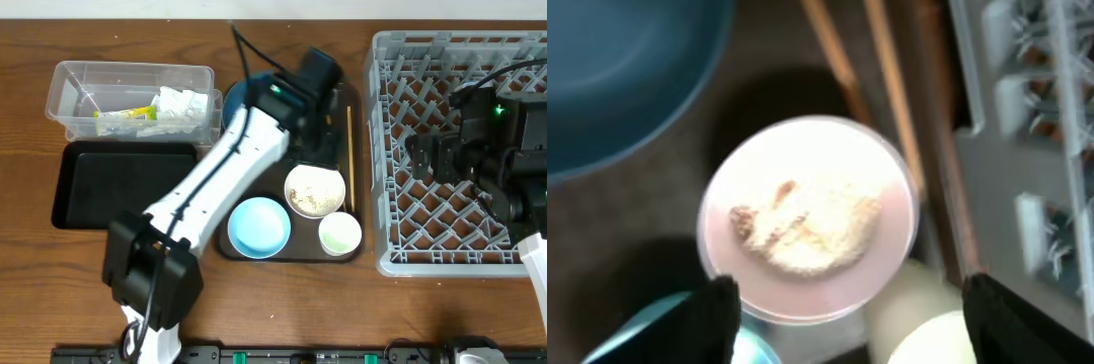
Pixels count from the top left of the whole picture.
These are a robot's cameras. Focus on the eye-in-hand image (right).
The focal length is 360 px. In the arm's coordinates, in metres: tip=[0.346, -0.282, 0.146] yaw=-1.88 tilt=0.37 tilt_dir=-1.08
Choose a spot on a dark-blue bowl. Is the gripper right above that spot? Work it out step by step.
Dark-blue bowl: at (592, 54)
Spot straight below the gripper: (788, 175)
Error right in the picture ≈ -0.105 m
Error up in the picture ≈ 0.072 m
Picture right, in the arm's axes = (cos(yaw), sin(yaw)) = (cos(-1.88), sin(-1.88)) = (-0.304, -0.953)
Picture up, in the arm's axes = (-sin(yaw), cos(yaw)) = (0.953, -0.304)
Move = error right × picture right + error up × picture up = -0.105 × (-0.304, -0.953) + 0.072 × (0.953, -0.304) = (0.101, 0.078) m
New position = tip + move = (0.346, -0.282) + (0.101, 0.078) = (0.447, -0.204) m
Length of the move = √(0.101² + 0.078²) = 0.128 m
Lined up (within 0.02 m)? 0.128 ≥ 0.02, so no
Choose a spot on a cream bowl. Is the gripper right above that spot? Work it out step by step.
Cream bowl: at (807, 221)
Spot straight below the gripper: (788, 175)
Error right in the picture ≈ 0.012 m
Error up in the picture ≈ -0.032 m
Picture right, in the arm's axes = (cos(yaw), sin(yaw)) = (cos(-1.88), sin(-1.88)) = (-0.304, -0.953)
Picture up, in the arm's axes = (-sin(yaw), cos(yaw)) = (0.953, -0.304)
Move = error right × picture right + error up × picture up = 0.012 × (-0.304, -0.953) + (-0.032) × (0.953, -0.304) = (-0.034, -0.002) m
New position = tip + move = (0.346, -0.282) + (-0.034, -0.002) = (0.312, -0.284) m
Length of the move = √((-0.034)² + (-0.002)²) = 0.034 m
Lined up (within 0.02 m)? 0.034 ≥ 0.02, so no
